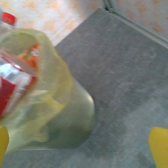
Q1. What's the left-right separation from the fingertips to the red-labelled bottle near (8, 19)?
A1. 153 millimetres left.

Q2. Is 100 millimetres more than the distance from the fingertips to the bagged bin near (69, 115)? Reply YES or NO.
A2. NO.

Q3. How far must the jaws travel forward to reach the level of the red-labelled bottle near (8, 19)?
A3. 265 millimetres.

